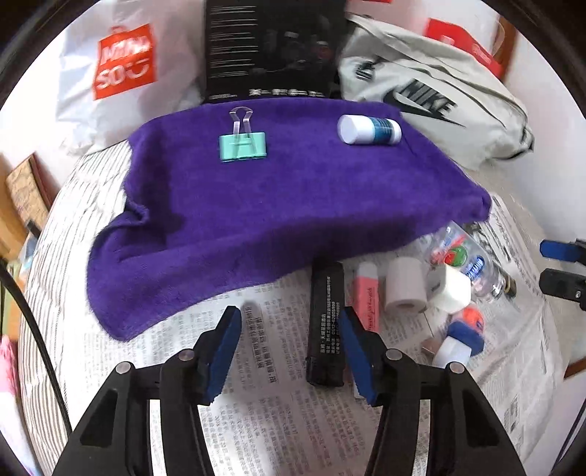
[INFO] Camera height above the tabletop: 132 millimetres
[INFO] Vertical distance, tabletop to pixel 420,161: 15 millimetres
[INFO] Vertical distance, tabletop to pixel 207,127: 26 millimetres
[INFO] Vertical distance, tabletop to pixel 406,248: 0 millimetres
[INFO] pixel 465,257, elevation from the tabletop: 29 millimetres
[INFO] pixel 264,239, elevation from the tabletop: 37 millimetres
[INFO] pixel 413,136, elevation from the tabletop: 36 millimetres
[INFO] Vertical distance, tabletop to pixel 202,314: 0 millimetres
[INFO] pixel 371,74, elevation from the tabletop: 90 millimetres
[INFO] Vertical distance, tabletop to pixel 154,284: 29 millimetres
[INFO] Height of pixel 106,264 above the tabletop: 40 millimetres
